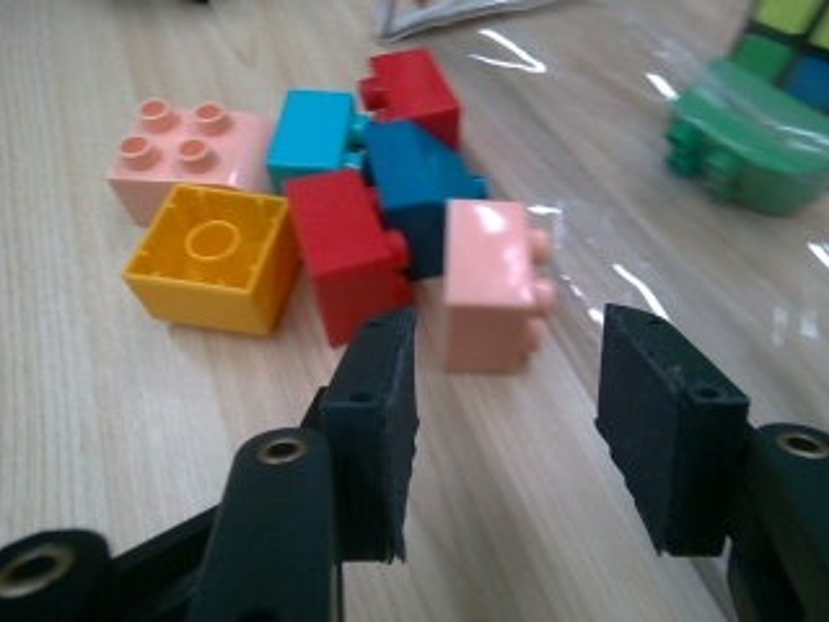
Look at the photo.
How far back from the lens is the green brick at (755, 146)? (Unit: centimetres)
16.0 cm
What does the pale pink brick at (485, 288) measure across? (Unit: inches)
1.0 in
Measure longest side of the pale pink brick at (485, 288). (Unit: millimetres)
42 mm
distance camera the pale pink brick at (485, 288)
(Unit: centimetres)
12.5 cm
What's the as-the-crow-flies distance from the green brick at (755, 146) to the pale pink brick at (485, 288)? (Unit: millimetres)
96 mm
